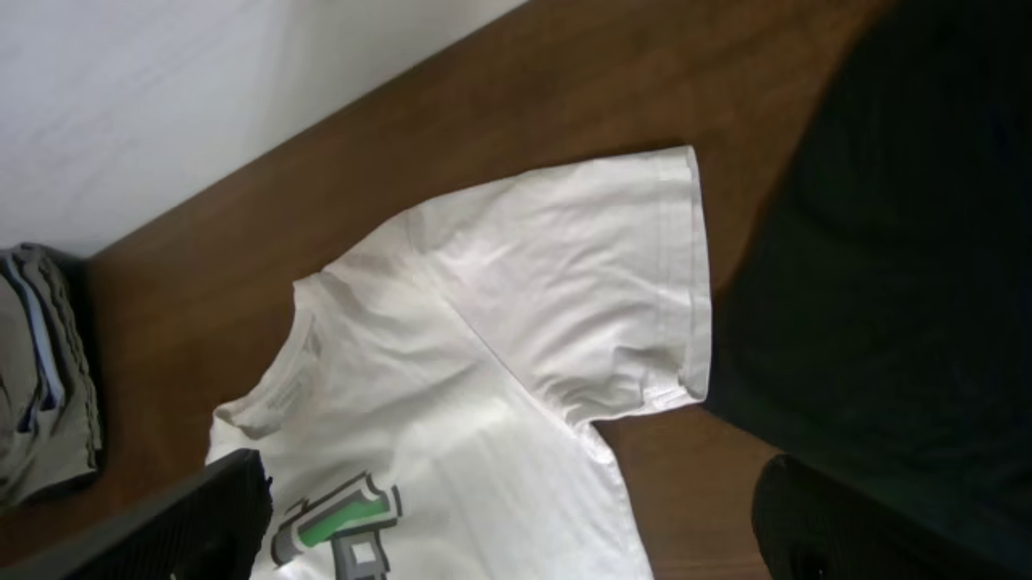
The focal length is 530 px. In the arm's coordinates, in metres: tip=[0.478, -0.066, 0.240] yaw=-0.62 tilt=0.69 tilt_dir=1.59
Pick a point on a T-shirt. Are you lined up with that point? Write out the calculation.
T-shirt: pixel (503, 324)
Where the gripper would land if lowered straight down: (694, 386)
Offset right in the picture ~ -0.130 m
Offset up in the picture ~ 0.039 m
Picture right, in the arm's axes = (cos(yaw), sin(yaw)) = (cos(-0.62), sin(-0.62)) = (0.814, -0.581)
Picture up, in the arm's axes = (-sin(yaw), cos(yaw)) = (0.581, 0.814)
Move = offset right * picture right + offset up * picture up = -0.130 * (0.814, -0.581) + 0.039 * (0.581, 0.814) = (-0.083, 0.107) m
New position = tip + move = (0.478, -0.066) + (-0.083, 0.107) = (0.395, 0.041) m
Length of the move = sqrt((-0.083)**2 + 0.107**2) = 0.135 m
Lined up (within 0.02 m)? 0.135 >= 0.02, so no
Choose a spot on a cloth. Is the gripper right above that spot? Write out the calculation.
Cloth: pixel (873, 369)
Where the gripper would land if lowered straight down: (694, 386)
Offset right in the picture ~ 0.091 m
Offset up in the picture ~ 0.012 m
Picture right, in the arm's axes = (cos(yaw), sin(yaw)) = (cos(-0.62), sin(-0.62)) = (0.814, -0.581)
Picture up, in the arm's axes = (-sin(yaw), cos(yaw)) = (0.581, 0.814)
Move = offset right * picture right + offset up * picture up = 0.091 * (0.814, -0.581) + 0.012 * (0.581, 0.814) = (0.081, -0.043) m
New position = tip + move = (0.478, -0.066) + (0.081, -0.043) = (0.559, -0.109) m
Length of the move = sqrt(0.081**2 + (-0.043)**2) = 0.092 m
Lined up (within 0.02 m)? 0.092 >= 0.02, so no
